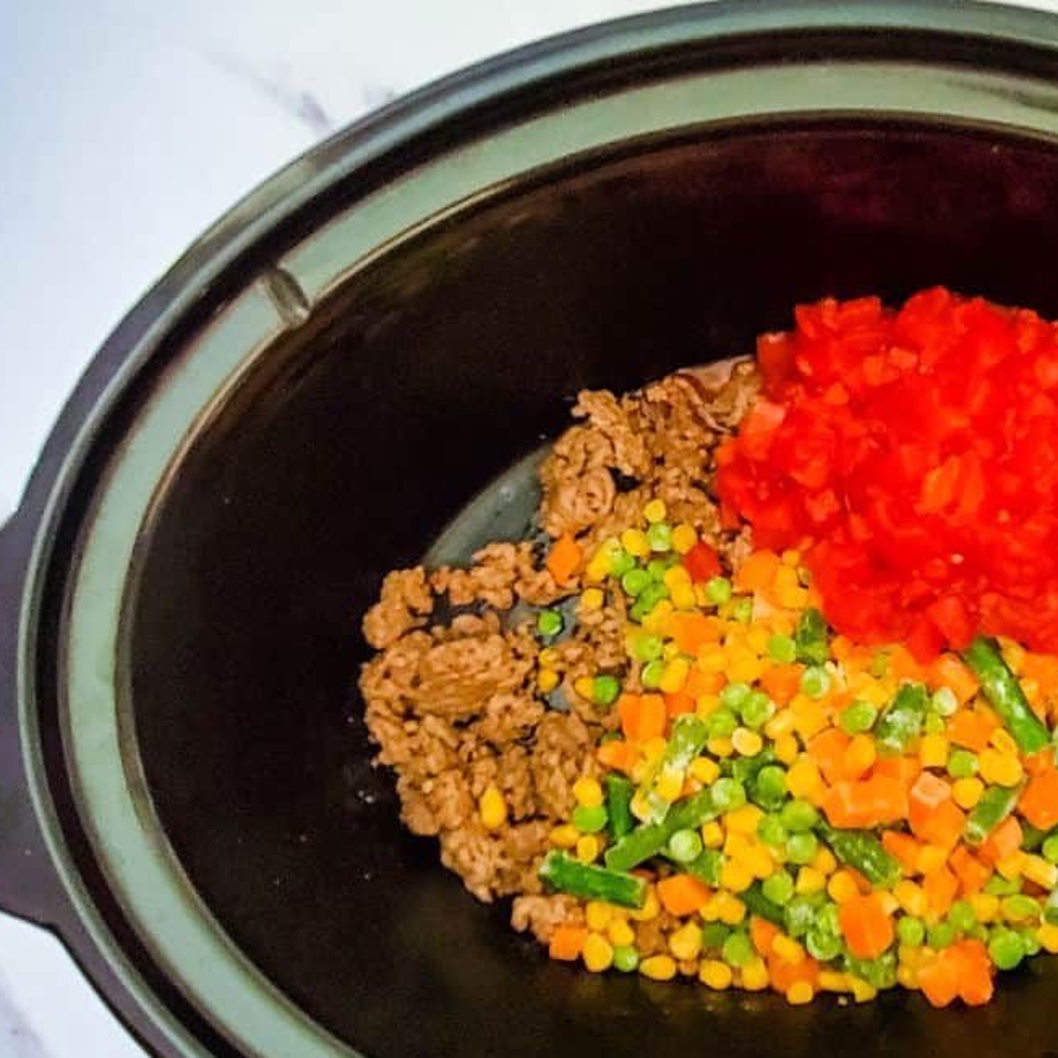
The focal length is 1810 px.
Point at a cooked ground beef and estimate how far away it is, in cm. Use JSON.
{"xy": [493, 666], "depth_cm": 45.5}
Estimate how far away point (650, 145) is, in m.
0.39
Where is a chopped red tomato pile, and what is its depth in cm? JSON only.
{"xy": [981, 478], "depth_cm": 41.4}
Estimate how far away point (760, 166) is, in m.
0.40
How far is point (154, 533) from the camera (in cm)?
37.8
